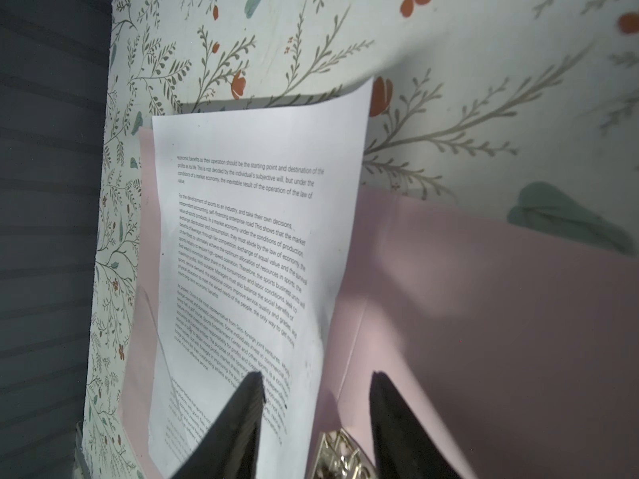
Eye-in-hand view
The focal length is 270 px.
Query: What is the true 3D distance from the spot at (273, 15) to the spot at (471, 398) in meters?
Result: 0.204 meters.
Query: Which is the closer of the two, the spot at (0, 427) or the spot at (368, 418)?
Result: The spot at (368, 418).
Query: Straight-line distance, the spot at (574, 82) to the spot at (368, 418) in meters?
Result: 0.138 meters.
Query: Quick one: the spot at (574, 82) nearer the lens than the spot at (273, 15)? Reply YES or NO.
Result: YES.
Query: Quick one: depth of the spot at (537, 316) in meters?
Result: 0.086 meters.
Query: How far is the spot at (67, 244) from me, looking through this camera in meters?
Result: 0.391 meters.
